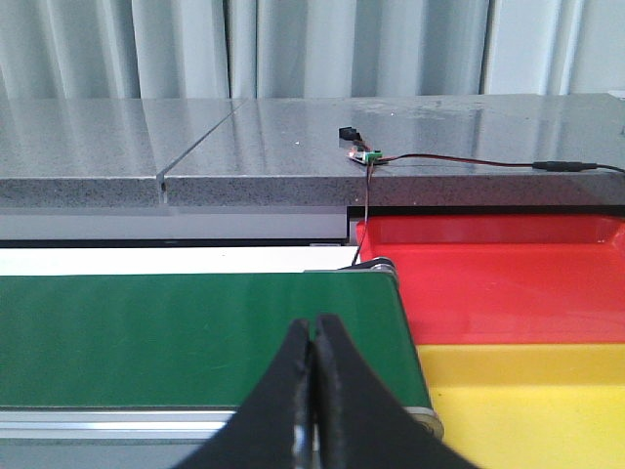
From the hand's current position, the red tray seen at 486,278 is to the right.
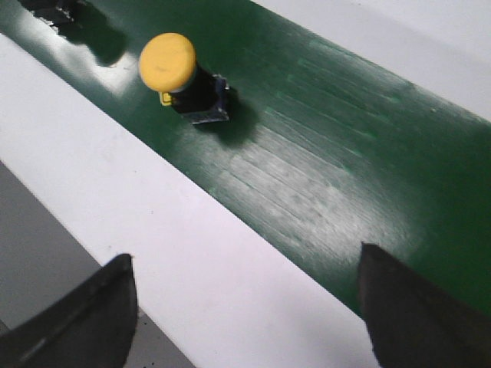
From the hand's current position, the yellow button is to the left.
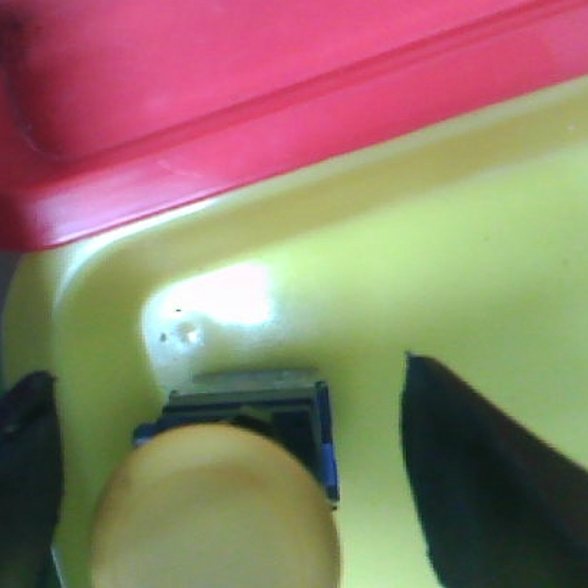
From the hand's current position, the red tray seen at 191,49 is to the left.
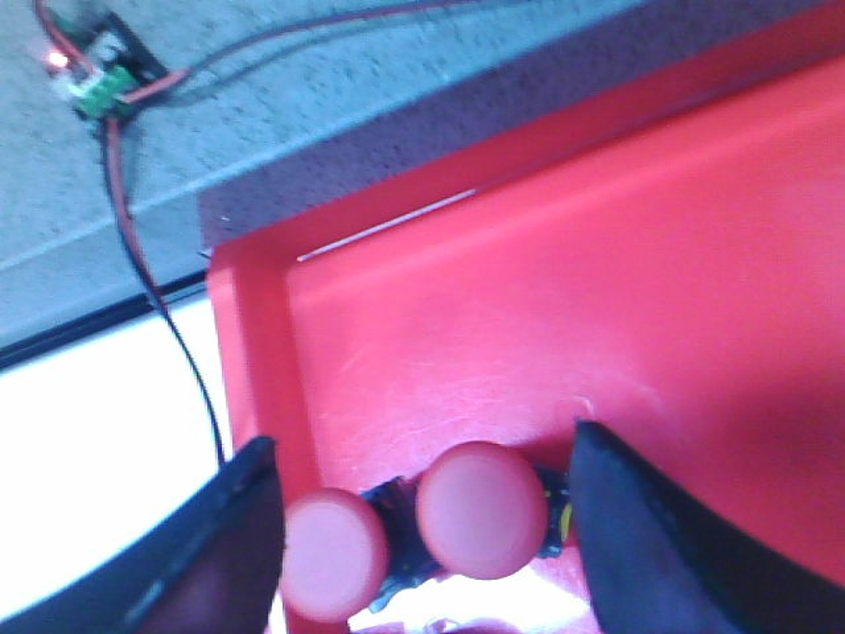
From the hand's current position, the red tray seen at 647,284 is to the right.
